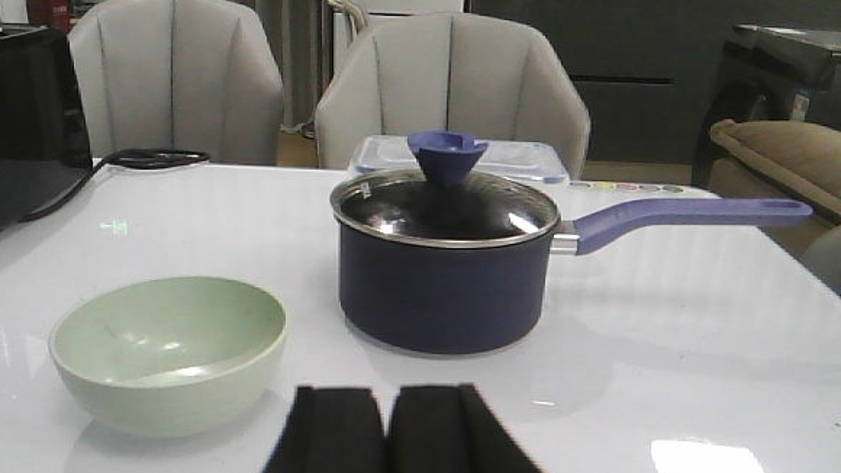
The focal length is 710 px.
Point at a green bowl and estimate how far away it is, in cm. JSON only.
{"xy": [168, 351], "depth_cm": 48.8}
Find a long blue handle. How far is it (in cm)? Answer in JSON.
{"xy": [696, 215], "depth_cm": 51.6}
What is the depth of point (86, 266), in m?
0.63
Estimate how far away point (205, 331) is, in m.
0.49
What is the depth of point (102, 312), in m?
0.46
